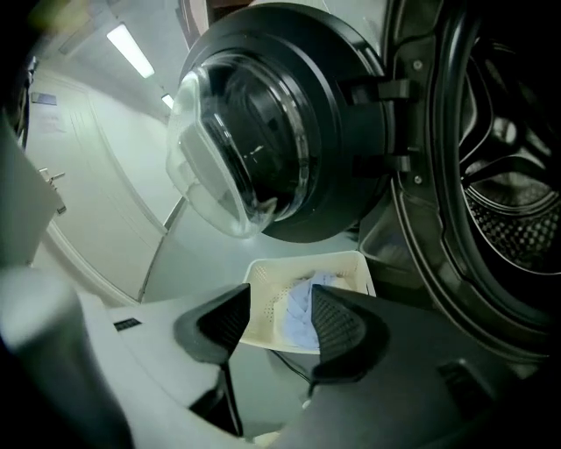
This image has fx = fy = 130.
Quick sanity check: the pale blue garment seen at [297, 317] more than 18 cm out from the camera? (Y/N)
Y
Estimate depth: the spot at pixel [306, 220]. Give it in centimeters.
25.1
Looking at this photo, what's the depth of the spot at pixel [322, 125] in centimeters?
11.9
